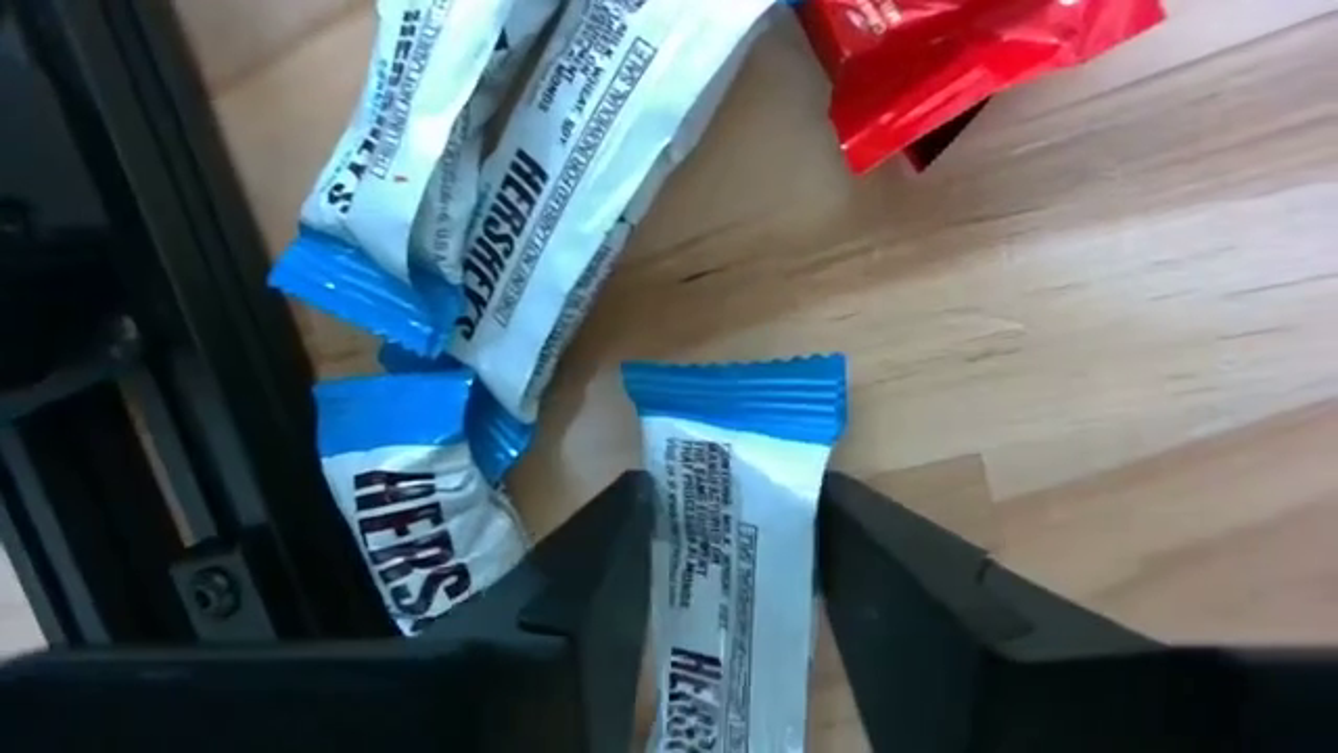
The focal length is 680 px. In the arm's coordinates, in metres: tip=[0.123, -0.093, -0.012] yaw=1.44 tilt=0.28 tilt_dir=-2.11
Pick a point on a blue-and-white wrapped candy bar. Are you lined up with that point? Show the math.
Blue-and-white wrapped candy bar: pixel (730, 521)
Spot straight below the gripper: (737, 500)
Gap right in the picture ≈ 0.001 m
Gap up in the picture ≈ 0.004 m
Picture right, in the arm's axes = (cos(yaw), sin(yaw)) = (cos(1.44), sin(1.44)) = (0.130, 0.991)
Picture up, in the arm's axes = (-sin(yaw), cos(yaw)) = (-0.991, 0.130)
Move = gap right · picture right + gap up · picture up = 0.001 · (0.130, 0.991) + 0.004 · (-0.991, 0.130) = (-0.004, 0.002) m
Goal = tip + move = (0.123, -0.093) + (-0.004, 0.002) = (0.119, -0.091) m
Distance to move = √((-0.004)² + 0.002²) = 0.004 m
Lined up (within 0.02 m)? 0.004 < 0.02, so yes
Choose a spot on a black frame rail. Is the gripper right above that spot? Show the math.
Black frame rail: pixel (126, 358)
Spot straight below the gripper: (737, 500)
Gap right in the picture ≈ -0.100 m
Gap up in the picture ≈ 0.022 m
Picture right, in the arm's axes = (cos(yaw), sin(yaw)) = (cos(1.44), sin(1.44)) = (0.130, 0.991)
Picture up, in the arm's axes = (-sin(yaw), cos(yaw)) = (-0.991, 0.130)
Move = gap right · picture right + gap up · picture up = -0.100 · (0.130, 0.991) + 0.022 · (-0.991, 0.130) = (-0.035, -0.096) m
Goal = tip + move = (0.123, -0.093) + (-0.035, -0.096) = (0.088, -0.189) m
Distance to move = √((-0.035)² + (-0.096)²) = 0.102 m
Lined up (within 0.02 m)? 0.102 ≥ 0.02, so no
